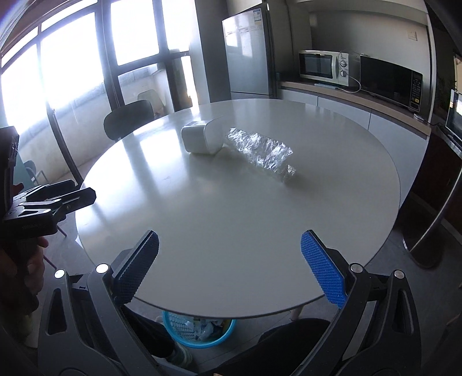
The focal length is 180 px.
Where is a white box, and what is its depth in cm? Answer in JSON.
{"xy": [202, 139], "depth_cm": 29.2}
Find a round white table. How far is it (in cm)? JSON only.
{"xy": [231, 217], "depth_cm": 19.6}
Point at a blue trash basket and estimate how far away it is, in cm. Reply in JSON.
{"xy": [198, 330], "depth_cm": 49.2}
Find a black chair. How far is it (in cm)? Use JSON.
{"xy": [128, 119], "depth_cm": 128.4}
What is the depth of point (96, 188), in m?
0.283
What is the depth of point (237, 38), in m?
1.112
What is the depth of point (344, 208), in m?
0.181
